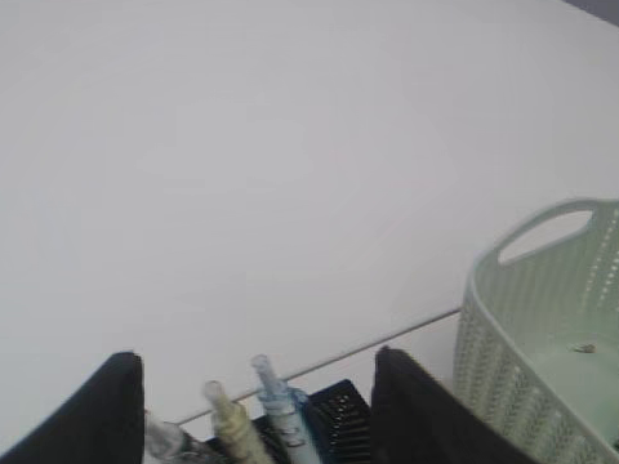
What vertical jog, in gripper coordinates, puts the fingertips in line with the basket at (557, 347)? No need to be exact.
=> 5 inches down.
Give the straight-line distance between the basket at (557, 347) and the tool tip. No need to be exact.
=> 12 inches.
